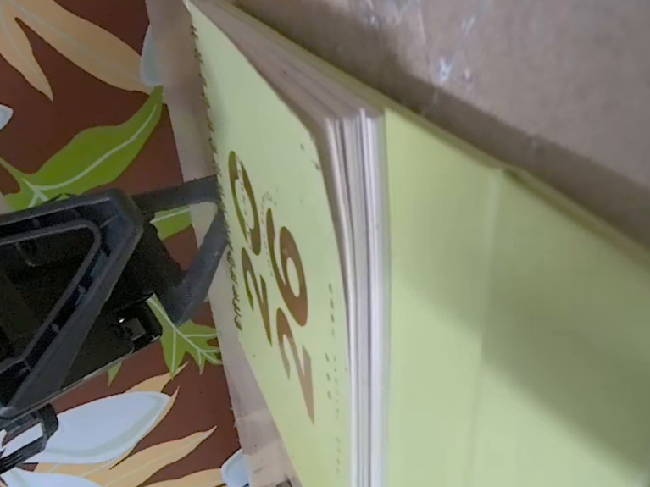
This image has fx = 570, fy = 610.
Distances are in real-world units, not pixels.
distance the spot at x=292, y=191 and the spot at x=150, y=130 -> 15.1 inches
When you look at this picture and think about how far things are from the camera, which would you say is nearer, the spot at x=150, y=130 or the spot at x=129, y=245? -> the spot at x=129, y=245
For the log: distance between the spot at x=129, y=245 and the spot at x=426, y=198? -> 5.9 inches
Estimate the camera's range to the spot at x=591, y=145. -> 3.0 inches
